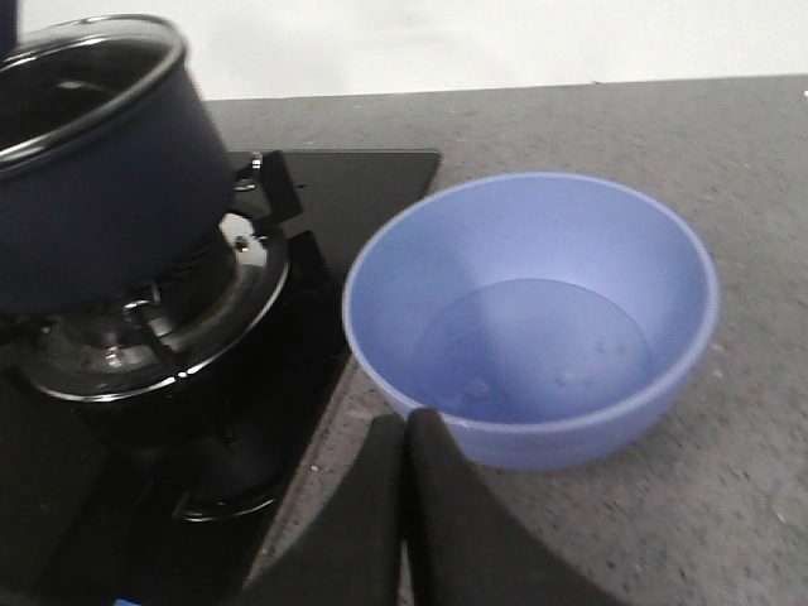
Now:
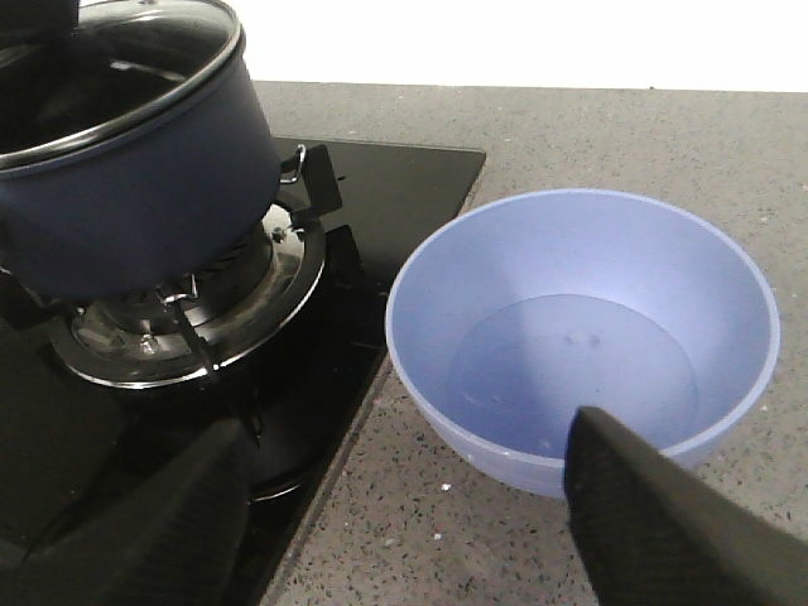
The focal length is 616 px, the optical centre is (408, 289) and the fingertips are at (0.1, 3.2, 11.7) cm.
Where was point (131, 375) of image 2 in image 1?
[99, 388]
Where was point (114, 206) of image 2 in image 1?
[67, 215]
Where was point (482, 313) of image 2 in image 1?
[442, 302]
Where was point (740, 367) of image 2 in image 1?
[683, 329]
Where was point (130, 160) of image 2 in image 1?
[79, 169]
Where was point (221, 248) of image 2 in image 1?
[178, 254]
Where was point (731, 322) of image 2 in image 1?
[675, 291]
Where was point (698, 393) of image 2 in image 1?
[651, 361]
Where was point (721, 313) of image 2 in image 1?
[666, 284]
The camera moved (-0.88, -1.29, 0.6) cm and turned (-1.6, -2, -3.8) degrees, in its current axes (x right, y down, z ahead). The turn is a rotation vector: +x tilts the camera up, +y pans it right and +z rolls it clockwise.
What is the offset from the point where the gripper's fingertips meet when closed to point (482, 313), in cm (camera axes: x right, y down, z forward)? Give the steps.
Same point in image 1: (442, 302)
Lens distortion: small
With the camera's turn undone = (442, 302) rotated by (1.6, 2, 3.8) degrees = (463, 288)
Parallax in y = 288 - 313 = -25 px
Pixels from centre = 288 - 289 = -1 px
Depth = (focal length * move down - pixels from centre * move ahead) / parallax = (616 * (-1.29) - (-1) * 0.6) / (-25) = (-794.64 - (-0.6)) / (-25) = -794.04 / (-25) = 31.8 cm
Right of the camera = (x - centre x) * depth / focal length = (482 - 408) * 31.8 / 616 = 3.8 cm
Down from the camera = (y - centre y) * depth / focal length = (313 - 289) * 31.8 / 616 = 1.2 cm
From the fingertips = (right, down, depth) - fingertips = (3.8, 1.2, 31.8) - (0.1, 3.2, 11.7) = (3.7, -2.0, 20.1) cm
Between the fingers? no
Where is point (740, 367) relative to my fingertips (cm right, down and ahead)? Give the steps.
Same point in image 1: (683, 329)
Lens distortion: small
With the camera's turn undone = (683, 329) rotated by (1.6, 2, 3.8) degrees = (706, 331)
Parallax in y = 331 - 367 = -36 px
Pixels from centre = 331 - 289 = 42 px
Depth = (focal length * move down - pixels from centre * move ahead) / parallax = (616 * (-1.29) - 42 * 0.6) / (-36) = (-794.64 - 25.2) / (-36) = -819.84 / (-36) = 22.8 cm
Right of the camera ~ 12.1 cm
Down from the camera ~ 2.8 cm
From the fingertips = (right, down, depth) - fingertips = (12.1, 2.8, 22.8) - (0.1, 3.2, 11.7) = (12.0, -0.4, 11.1) cm
Between the fingers? no
